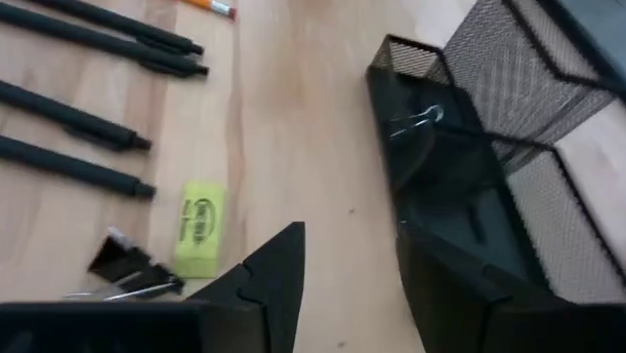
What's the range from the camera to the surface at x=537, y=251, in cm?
I'd say 23.0 centimeters.
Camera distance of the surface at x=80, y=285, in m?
Approximately 0.142 meters.
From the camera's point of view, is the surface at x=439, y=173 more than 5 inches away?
yes
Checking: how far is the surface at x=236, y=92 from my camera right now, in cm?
I'd estimate 22.8 centimeters.
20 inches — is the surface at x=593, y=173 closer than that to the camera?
yes
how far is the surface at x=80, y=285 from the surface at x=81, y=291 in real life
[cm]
Straight line: 0.3 centimeters.
